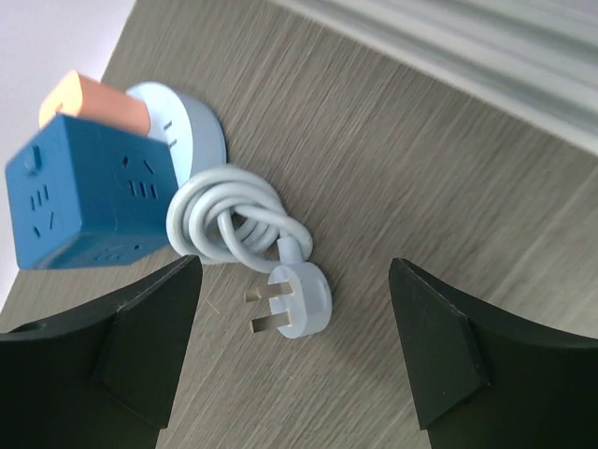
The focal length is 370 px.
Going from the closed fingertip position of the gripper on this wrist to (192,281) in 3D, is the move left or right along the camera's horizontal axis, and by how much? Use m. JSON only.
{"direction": "left", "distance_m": 0.038}

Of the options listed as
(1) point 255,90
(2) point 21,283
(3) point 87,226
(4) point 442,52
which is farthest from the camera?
(2) point 21,283

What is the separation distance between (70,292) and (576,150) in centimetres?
35.6

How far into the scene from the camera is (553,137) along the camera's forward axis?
152mm

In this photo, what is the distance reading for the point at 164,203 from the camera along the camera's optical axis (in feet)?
0.630

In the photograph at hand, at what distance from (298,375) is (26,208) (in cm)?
16.1

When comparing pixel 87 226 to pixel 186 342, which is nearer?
pixel 186 342

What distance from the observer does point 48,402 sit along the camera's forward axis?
63 millimetres

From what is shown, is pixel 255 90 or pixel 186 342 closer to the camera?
pixel 186 342

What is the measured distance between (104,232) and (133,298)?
0.260 feet

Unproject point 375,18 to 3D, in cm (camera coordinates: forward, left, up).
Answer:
(19.6, -4.0, 11.1)

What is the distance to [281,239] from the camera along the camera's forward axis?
0.612 feet

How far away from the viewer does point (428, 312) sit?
0.106 metres

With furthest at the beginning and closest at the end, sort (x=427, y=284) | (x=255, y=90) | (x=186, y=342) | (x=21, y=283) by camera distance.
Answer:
(x=21, y=283), (x=255, y=90), (x=186, y=342), (x=427, y=284)

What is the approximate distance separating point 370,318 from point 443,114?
0.346 feet

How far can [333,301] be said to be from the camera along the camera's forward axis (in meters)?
0.194

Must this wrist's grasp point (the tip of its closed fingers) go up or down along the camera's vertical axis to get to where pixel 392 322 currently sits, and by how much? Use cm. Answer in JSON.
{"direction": "down", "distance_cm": 3.0}

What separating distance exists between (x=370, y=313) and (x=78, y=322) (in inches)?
5.37

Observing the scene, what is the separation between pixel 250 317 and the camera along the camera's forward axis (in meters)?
0.218

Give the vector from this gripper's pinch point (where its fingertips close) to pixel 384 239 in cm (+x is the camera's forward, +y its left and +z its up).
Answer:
(3.4, -4.5, 1.0)

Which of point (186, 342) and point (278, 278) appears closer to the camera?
point (186, 342)

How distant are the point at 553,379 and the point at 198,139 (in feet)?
0.623

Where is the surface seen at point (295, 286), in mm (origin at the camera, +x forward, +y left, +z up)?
(175, 2, -30)

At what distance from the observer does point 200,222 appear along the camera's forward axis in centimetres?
17.8

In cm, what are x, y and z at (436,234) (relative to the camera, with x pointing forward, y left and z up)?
(17.2, -6.4, -0.5)

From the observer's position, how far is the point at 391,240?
0.595 ft

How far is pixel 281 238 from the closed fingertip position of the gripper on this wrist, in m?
0.041
